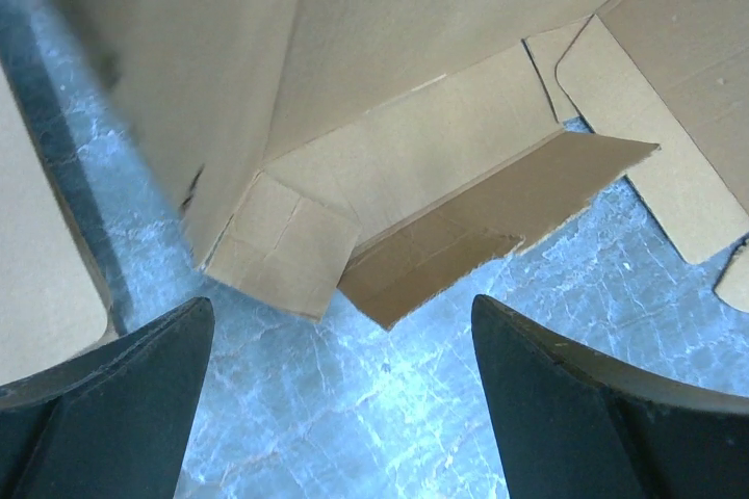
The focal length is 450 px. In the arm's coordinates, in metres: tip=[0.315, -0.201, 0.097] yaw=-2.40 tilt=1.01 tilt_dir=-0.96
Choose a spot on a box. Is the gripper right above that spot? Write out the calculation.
Box: pixel (367, 161)
Spot straight below the gripper: (310, 305)
Error right in the picture ≈ 0.033 m
Error up in the picture ≈ 0.077 m
Picture right, in the arm's axes = (cos(yaw), sin(yaw)) = (cos(-2.40), sin(-2.40)) = (-0.737, -0.675)
Picture up, in the arm's axes = (-sin(yaw), cos(yaw)) = (0.675, -0.737)
Move = error right · picture right + error up · picture up = 0.033 · (-0.737, -0.675) + 0.077 · (0.675, -0.737) = (0.028, -0.079) m
Target = tip + move = (0.315, -0.201) + (0.028, -0.079) = (0.343, -0.280) m
Length of the move = √(0.028² + (-0.079)²) = 0.084 m
Lined up (within 0.02 m)? 0.084 ≥ 0.02, so no
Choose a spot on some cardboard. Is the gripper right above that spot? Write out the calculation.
Cardboard: pixel (0, 311)
Spot straight below the gripper: (310, 305)
Error right in the picture ≈ -0.132 m
Error up in the picture ≈ -0.003 m
Picture right, in the arm's axes = (cos(yaw), sin(yaw)) = (cos(-2.40), sin(-2.40)) = (-0.737, -0.675)
Picture up, in the arm's axes = (-sin(yaw), cos(yaw)) = (0.675, -0.737)
Move = error right · picture right + error up · picture up = -0.132 · (-0.737, -0.675) + (-0.003) · (0.675, -0.737) = (0.095, 0.091) m
Target = tip + move = (0.315, -0.201) + (0.095, 0.091) = (0.410, -0.110) m
Length of the move = √(0.095² + 0.091²) = 0.132 m
Lined up (within 0.02 m)? 0.132 ≥ 0.02, so no
